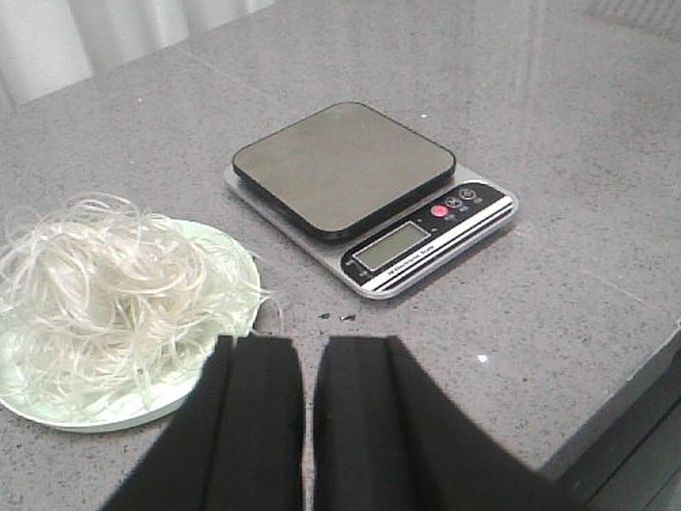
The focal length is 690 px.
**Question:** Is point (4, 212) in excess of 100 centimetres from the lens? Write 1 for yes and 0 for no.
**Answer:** 0

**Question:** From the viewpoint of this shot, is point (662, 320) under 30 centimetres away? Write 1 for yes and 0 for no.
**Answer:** 0

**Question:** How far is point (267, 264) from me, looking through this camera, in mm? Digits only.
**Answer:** 505

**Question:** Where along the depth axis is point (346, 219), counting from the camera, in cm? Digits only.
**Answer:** 48.2

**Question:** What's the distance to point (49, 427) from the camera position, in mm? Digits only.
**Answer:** 414

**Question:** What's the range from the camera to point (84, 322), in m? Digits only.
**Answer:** 0.393

